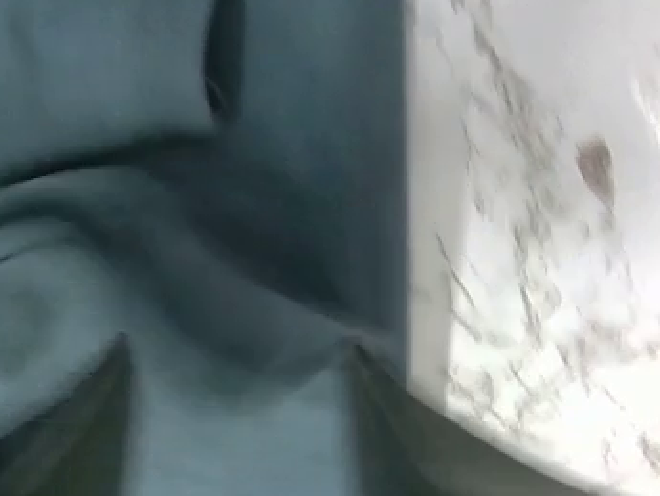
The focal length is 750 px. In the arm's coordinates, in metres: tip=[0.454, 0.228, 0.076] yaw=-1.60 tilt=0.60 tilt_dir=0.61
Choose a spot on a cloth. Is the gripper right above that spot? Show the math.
Cloth: pixel (43, 62)
Going straight down, the gripper lands at: (318, 262)
Error right in the picture ~ -0.071 m
Error up in the picture ~ 0.049 m
Picture right, in the arm's axes = (cos(yaw), sin(yaw)) = (cos(-1.60), sin(-1.60)) = (-0.029, -1.000)
Picture up, in the arm's axes = (-sin(yaw), cos(yaw)) = (1.000, -0.029)
Move = error right * picture right + error up * picture up = -0.071 * (-0.029, -1.000) + 0.049 * (1.000, -0.029) = (0.051, 0.070) m
Target = tip + move = (0.454, 0.228) + (0.051, 0.070) = (0.505, 0.298) m
Distance to move = sqrt(0.051**2 + 0.070**2) = 0.087 m
Lined up (within 0.02 m)? 0.087 >= 0.02, so no
